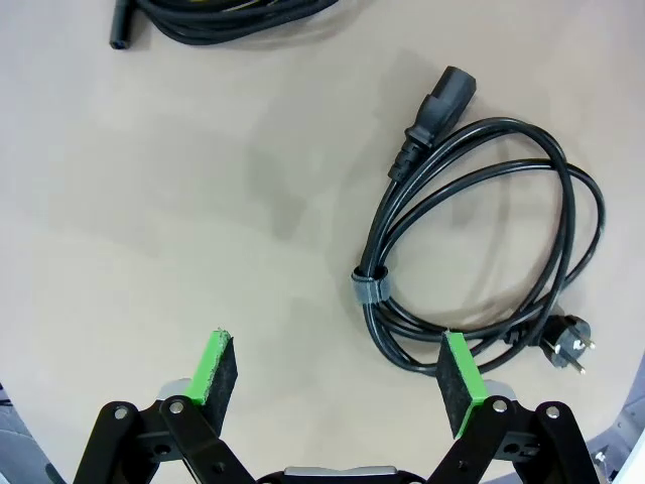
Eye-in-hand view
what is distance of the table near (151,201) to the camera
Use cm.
I'd estimate 18.2 centimeters.

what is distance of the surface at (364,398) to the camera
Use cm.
I'd estimate 22.9 centimeters.

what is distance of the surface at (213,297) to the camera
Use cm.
I'd estimate 20.1 centimeters.

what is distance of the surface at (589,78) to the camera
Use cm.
I'd estimate 17.0 centimeters.

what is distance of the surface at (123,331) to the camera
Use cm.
I'd estimate 20.5 centimeters.

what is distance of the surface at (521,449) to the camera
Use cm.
I'd estimate 8.5 centimeters.

